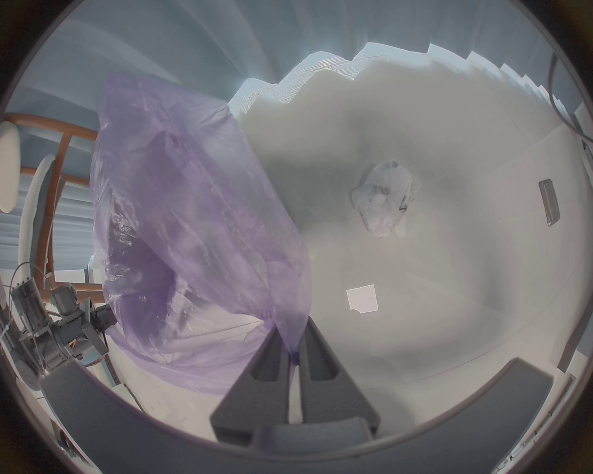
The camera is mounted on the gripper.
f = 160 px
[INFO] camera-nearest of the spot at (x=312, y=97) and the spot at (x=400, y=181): The spot at (x=400, y=181)
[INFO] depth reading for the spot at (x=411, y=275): 0.240 m
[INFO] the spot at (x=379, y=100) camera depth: 0.269 m
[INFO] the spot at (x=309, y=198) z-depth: 0.308 m
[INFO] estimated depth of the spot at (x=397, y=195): 0.188 m
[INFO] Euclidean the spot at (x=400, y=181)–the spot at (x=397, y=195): 0.019 m
